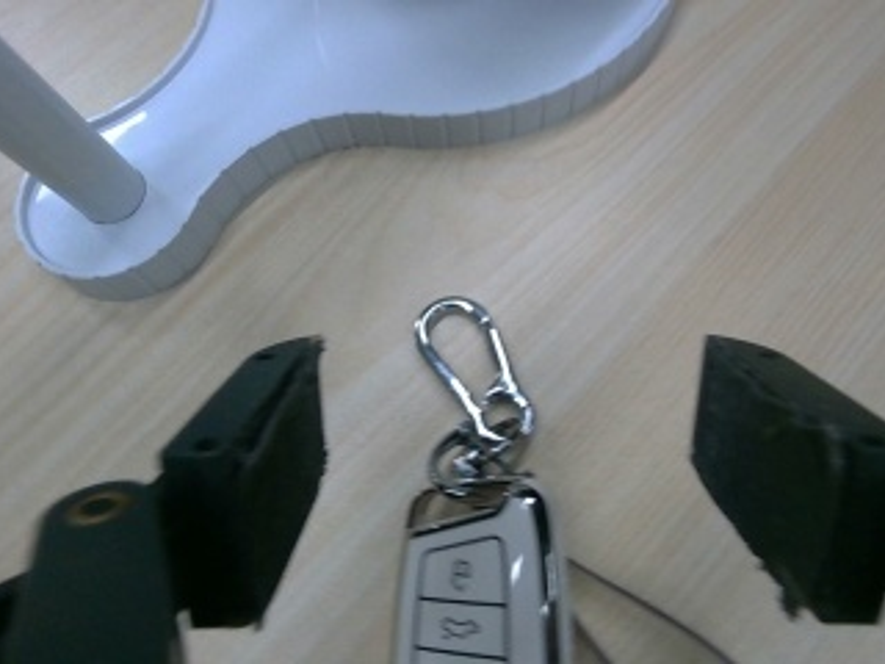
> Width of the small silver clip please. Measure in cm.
1.8 cm
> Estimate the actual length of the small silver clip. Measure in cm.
4.6 cm
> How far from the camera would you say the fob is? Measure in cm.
12.7 cm
